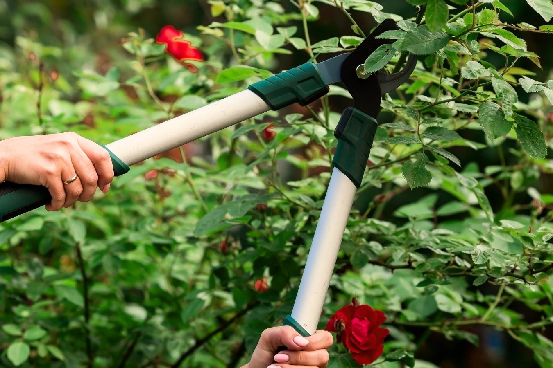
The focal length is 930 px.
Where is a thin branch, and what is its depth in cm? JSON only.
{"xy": [86, 304], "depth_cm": 147.9}
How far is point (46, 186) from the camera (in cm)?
100.2
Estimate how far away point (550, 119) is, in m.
1.454
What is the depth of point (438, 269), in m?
1.212
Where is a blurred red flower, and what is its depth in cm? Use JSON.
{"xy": [359, 331], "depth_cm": 108.1}
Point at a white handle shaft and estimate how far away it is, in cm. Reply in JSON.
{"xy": [324, 251], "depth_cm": 101.8}
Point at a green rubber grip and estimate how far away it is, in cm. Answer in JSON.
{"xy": [15, 200], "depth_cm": 99.9}
